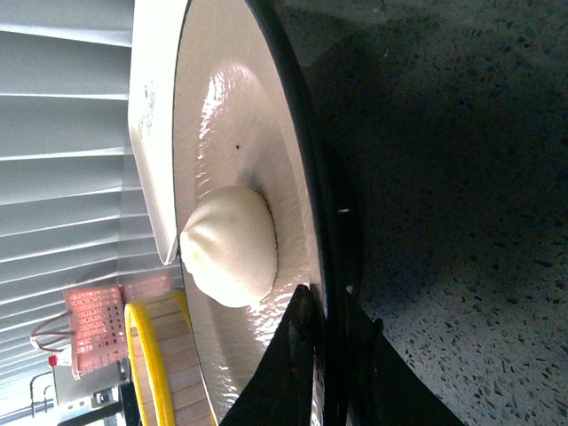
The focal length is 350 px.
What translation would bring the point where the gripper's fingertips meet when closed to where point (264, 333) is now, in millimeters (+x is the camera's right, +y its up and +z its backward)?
(-18, -35, -74)

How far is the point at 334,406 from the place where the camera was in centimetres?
7.7

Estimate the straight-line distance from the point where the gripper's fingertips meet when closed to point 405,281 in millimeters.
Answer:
52

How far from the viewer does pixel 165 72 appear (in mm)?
388

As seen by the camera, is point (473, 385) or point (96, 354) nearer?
point (473, 385)

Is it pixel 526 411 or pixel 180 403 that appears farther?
pixel 180 403

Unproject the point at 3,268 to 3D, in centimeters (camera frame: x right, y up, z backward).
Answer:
(-75.8, -13.9, -94.6)

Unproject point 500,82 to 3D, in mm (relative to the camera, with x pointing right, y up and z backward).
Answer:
(61, 38, -98)

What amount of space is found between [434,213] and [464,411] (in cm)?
6.9

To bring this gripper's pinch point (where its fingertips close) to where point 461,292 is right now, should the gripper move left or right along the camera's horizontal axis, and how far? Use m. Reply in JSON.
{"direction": "right", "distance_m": 0.051}

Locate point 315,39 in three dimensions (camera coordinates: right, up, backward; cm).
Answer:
(1.4, 8.0, -15.9)

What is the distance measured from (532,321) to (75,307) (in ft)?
4.09

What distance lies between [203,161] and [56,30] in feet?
1.36

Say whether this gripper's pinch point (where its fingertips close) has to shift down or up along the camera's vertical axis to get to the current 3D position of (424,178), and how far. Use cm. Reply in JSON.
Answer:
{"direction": "up", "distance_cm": 3.6}

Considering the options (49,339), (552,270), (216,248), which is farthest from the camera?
(49,339)

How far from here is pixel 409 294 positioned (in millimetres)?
135

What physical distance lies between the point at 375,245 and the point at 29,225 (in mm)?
936

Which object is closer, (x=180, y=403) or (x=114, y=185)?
(x=180, y=403)

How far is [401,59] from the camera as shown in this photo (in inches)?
4.87

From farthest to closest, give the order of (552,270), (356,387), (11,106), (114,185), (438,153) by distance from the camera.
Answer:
(114,185) → (11,106) → (438,153) → (552,270) → (356,387)

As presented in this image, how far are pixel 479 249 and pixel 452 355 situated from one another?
0.132ft

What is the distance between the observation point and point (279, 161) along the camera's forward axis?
6.02 inches

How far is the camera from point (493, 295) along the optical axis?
10.7 cm

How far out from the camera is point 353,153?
0.486 ft

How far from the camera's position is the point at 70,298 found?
1.09 meters

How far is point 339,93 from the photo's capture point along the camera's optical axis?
150 mm

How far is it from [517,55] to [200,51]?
0.13m
